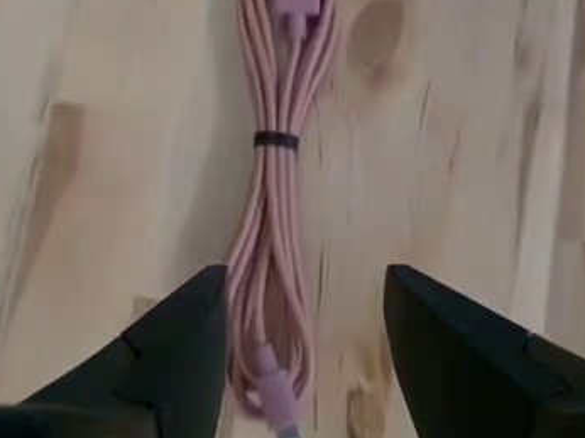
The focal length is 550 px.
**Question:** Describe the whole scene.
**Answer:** A long pink cable is folded into a bundle and held near its middle by a dark band, with a connector visible at the bottom. It rests on light wood with darker grain marks. Two black gripper fingers reach in from the lower left and lower right.

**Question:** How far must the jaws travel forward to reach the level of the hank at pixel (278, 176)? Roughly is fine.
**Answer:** Along the tool axis, the hank at pixel (278, 176) sits beyond the tool tip by 73mm.

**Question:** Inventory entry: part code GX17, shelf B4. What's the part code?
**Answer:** The part code is GX17.

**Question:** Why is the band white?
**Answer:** It's black, not white.

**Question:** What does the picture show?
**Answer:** A bundled pink cable lies on a pale wooden surface, with two dark gripper fingers in the foreground.

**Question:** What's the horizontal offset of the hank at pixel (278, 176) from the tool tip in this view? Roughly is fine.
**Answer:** The lateral shift required before the jaws line up with the hank at pixel (278, 176) is 6mm left.

